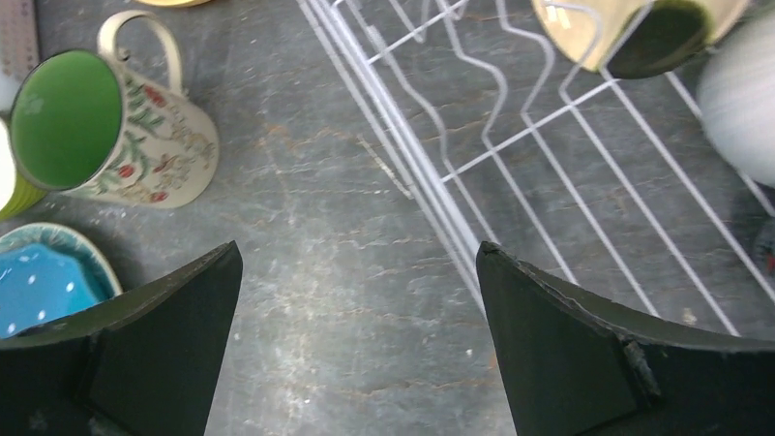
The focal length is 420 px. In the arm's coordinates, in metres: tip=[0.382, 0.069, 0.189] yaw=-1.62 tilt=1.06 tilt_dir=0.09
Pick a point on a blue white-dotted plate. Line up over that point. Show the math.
Blue white-dotted plate: at (41, 275)
Going straight down, the gripper lands at: (418, 261)
Offset right in the picture ~ -0.345 m
Offset up in the picture ~ -0.012 m
Picture right, in the arm's axes = (cos(yaw), sin(yaw)) = (cos(-1.62), sin(-1.62)) = (-0.049, -0.999)
Picture up, in the arm's axes = (-sin(yaw), cos(yaw)) = (0.999, -0.049)
Move = offset right * picture right + offset up * picture up = -0.345 * (-0.049, -0.999) + (-0.012) * (0.999, -0.049) = (0.005, 0.345) m
New position = tip + move = (0.382, 0.069) + (0.005, 0.345) = (0.387, 0.414) m
Distance to move = sqrt(0.005**2 + 0.345**2) = 0.345 m
Lined up to begin with (within 0.02 m)? 0.345 >= 0.02, so no
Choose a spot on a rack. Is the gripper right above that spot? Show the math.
Rack: at (505, 126)
Going straight down, the gripper lands at: (418, 261)
Offset right in the picture ~ 0.069 m
Offset up in the picture ~ 0.101 m
Picture right, in the arm's axes = (cos(yaw), sin(yaw)) = (cos(-1.62), sin(-1.62)) = (-0.049, -0.999)
Picture up, in the arm's axes = (-sin(yaw), cos(yaw)) = (0.999, -0.049)
Move = offset right * picture right + offset up * picture up = 0.069 * (-0.049, -0.999) + 0.101 * (0.999, -0.049) = (0.098, -0.074) m
New position = tip + move = (0.382, 0.069) + (0.098, -0.074) = (0.480, -0.005) m
Distance to move = sqrt(0.098**2 + (-0.074)**2) = 0.123 m
Lined up (within 0.02 m)? 0.123 >= 0.02, so no
